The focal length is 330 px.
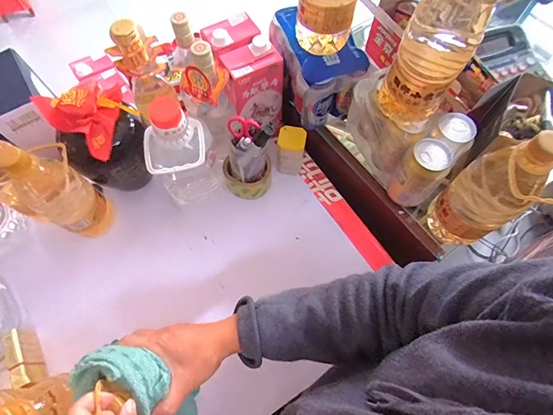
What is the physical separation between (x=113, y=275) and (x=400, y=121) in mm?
555

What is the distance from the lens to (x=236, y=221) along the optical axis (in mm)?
641

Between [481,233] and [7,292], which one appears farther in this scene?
[7,292]

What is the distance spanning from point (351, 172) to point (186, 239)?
13.04 inches

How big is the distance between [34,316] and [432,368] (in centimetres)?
62.9

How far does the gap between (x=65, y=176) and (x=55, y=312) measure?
0.827ft

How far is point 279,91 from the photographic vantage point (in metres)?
0.61

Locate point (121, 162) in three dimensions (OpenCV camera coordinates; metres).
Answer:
(-0.259, -0.075, 0.559)

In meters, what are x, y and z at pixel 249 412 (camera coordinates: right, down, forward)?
(-0.058, 0.438, 0.713)

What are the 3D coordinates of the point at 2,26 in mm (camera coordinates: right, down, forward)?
(-1727, -1143, 2103)

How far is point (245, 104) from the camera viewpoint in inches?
23.52

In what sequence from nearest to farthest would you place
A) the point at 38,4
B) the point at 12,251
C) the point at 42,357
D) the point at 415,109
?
the point at 415,109 < the point at 42,357 < the point at 12,251 < the point at 38,4

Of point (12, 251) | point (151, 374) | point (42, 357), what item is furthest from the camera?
point (12, 251)

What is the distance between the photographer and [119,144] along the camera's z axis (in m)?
0.57

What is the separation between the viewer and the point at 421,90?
0.42 metres

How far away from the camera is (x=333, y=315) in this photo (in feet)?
1.18

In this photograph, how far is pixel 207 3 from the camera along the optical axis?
4.988 feet

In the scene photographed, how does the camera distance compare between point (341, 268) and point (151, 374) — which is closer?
point (151, 374)

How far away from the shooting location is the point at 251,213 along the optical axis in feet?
2.12

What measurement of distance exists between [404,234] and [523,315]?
1.241ft

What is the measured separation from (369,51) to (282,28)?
0.23 meters

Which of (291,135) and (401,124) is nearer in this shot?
(401,124)

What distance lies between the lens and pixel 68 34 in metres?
1.96
